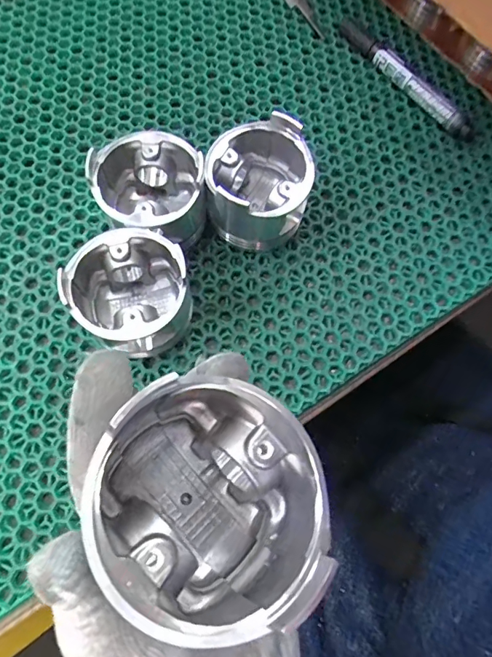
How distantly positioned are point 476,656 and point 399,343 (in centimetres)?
17.4

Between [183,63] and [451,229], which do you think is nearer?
[451,229]

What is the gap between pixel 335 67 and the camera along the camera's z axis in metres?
0.372

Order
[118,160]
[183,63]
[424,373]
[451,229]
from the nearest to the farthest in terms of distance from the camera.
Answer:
[118,160]
[451,229]
[183,63]
[424,373]

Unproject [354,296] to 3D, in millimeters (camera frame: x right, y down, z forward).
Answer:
(77, -22, 318)

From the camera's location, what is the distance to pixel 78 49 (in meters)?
0.374

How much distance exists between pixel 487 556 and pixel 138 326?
229 mm

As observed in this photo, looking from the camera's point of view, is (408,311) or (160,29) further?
(160,29)

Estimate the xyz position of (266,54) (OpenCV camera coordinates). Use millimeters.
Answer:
(17, -230, 376)

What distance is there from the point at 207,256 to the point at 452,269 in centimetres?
17.8

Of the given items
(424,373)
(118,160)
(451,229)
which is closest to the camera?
(118,160)

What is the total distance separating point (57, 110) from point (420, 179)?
292mm

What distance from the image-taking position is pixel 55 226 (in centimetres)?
32.6

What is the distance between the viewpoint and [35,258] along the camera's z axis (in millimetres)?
318

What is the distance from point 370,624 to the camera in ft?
1.047

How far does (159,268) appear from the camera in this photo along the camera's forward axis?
0.299 metres

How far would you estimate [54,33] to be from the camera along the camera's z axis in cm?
37.8

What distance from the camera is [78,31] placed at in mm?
378

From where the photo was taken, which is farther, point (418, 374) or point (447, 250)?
point (418, 374)

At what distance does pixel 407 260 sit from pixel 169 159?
182mm

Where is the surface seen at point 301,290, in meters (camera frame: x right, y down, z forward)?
(0.040, -0.027, 0.319)

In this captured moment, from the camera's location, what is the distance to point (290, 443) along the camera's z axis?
0.141 meters

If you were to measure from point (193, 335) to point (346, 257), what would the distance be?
0.411 feet
